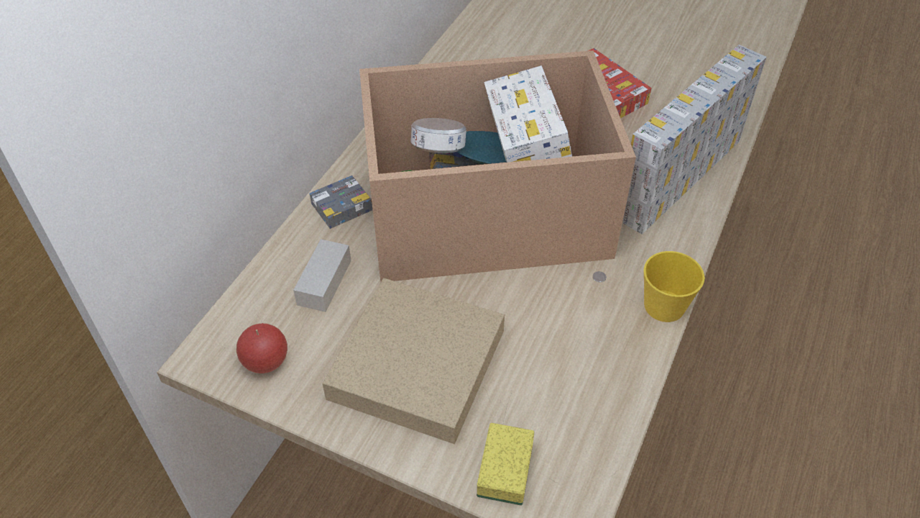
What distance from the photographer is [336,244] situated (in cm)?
135.3

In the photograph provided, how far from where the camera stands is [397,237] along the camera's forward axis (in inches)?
50.26

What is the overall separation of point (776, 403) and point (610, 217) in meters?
0.926

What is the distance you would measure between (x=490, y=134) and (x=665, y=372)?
0.490m

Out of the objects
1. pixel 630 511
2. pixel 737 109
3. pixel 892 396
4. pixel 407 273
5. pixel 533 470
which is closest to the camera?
pixel 533 470

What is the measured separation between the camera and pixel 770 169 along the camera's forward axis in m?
2.501

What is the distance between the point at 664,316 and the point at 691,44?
2.439 feet

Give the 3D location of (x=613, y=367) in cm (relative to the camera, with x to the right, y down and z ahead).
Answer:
(22.4, 15.9, 124.4)

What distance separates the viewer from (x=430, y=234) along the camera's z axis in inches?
50.46

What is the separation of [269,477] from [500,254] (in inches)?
33.49

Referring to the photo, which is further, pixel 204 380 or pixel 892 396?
pixel 892 396

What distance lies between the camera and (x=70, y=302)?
2.171 m

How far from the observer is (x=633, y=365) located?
4.091 ft

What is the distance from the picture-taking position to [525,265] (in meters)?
1.367

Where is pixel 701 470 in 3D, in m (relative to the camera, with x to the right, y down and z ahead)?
(0.528, 0.462, 1.863)

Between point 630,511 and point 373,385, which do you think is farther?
point 630,511

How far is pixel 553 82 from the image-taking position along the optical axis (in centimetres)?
141.0
